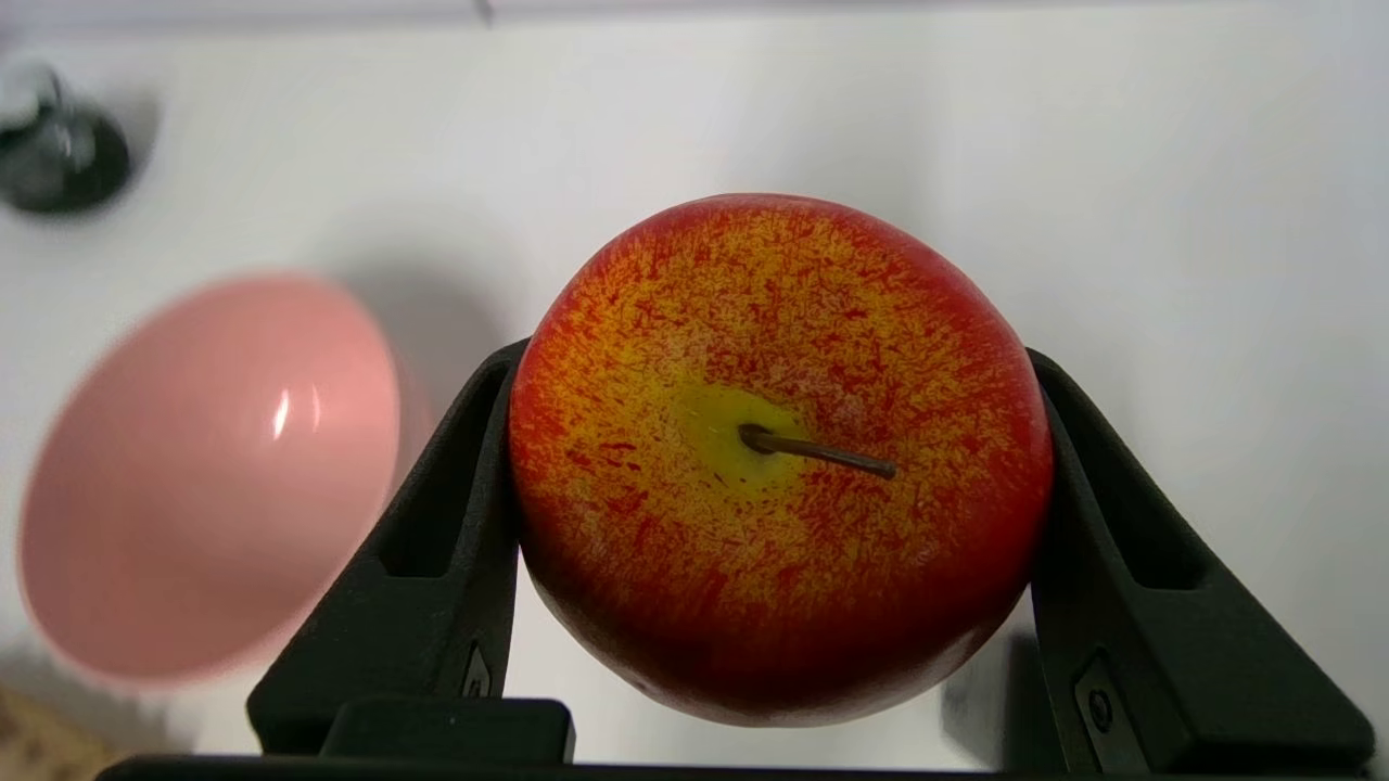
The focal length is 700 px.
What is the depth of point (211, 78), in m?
0.484
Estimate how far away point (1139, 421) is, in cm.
29.0
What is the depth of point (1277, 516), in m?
0.269
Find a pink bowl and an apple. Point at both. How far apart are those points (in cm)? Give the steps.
Pink bowl: at (214, 481), depth ≈ 30.9 cm
Apple: at (778, 435), depth ≈ 8.9 cm
Gap across the image ≈ 22.7 cm
Depth gap = 30.9 - 8.9 = 22.0 cm
Total distance = √(gap across the image² + depth gap²) = √(22.7² + 22.0²) = 31.6 cm
